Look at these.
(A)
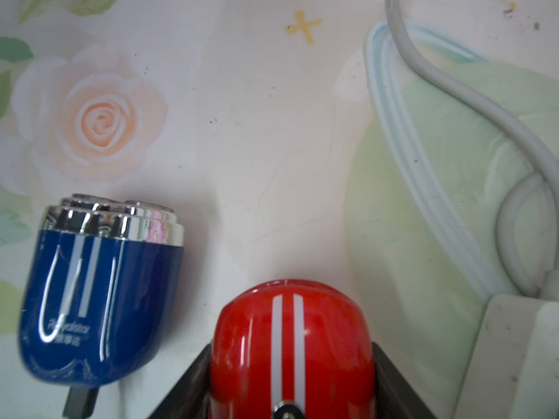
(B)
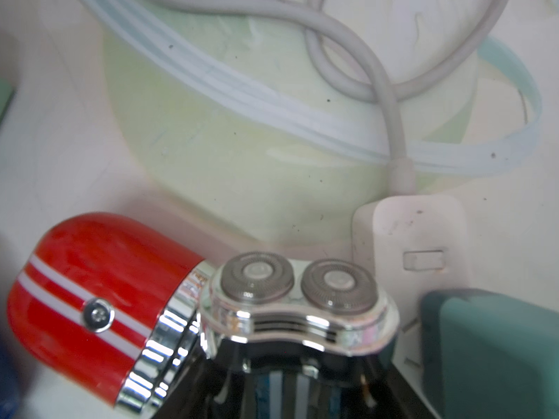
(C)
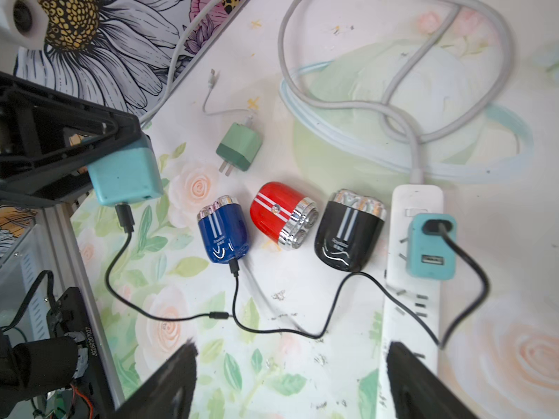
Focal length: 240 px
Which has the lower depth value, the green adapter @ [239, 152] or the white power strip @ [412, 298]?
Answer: white power strip
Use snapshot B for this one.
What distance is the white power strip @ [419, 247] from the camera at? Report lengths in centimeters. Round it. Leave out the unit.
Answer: 9
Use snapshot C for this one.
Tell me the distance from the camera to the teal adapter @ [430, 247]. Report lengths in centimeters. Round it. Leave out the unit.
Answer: 15
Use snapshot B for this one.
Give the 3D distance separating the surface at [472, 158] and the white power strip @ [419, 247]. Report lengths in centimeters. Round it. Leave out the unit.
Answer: 7
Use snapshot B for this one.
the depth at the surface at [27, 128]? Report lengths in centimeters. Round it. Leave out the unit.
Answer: 12
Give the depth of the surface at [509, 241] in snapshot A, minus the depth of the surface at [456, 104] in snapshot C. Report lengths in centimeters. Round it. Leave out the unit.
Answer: -11
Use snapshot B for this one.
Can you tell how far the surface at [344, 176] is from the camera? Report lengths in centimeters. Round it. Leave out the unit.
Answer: 12
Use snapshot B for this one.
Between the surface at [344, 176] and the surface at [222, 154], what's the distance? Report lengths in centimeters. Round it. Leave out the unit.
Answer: 6
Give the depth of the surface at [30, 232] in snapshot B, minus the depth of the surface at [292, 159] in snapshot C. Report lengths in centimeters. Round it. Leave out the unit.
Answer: -18
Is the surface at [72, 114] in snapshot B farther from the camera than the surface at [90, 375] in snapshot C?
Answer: No.
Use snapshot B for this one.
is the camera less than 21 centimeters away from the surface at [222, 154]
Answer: Yes.
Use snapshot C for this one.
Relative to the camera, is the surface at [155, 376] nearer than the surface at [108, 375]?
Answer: Yes.
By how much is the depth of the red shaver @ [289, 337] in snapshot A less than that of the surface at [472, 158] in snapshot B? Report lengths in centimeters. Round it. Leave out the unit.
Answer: 5
